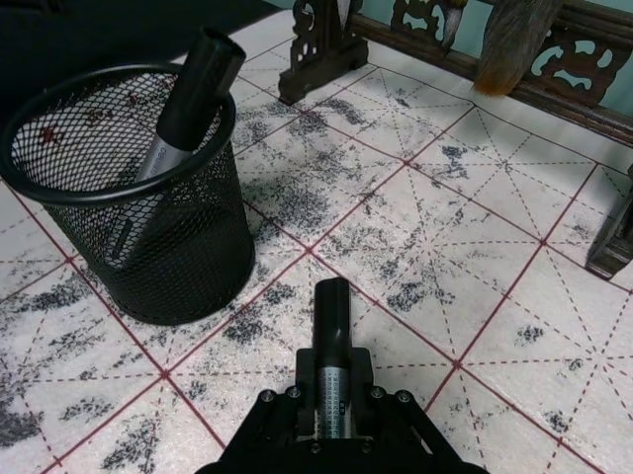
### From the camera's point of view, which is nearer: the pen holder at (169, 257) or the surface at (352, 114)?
The pen holder at (169, 257)

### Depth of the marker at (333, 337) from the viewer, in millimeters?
162 mm

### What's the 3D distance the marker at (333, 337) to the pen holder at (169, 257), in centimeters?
7.8 cm

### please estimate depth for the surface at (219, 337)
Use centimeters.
19.9 cm

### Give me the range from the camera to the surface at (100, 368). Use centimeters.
18.8 cm

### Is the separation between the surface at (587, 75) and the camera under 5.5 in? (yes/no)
No

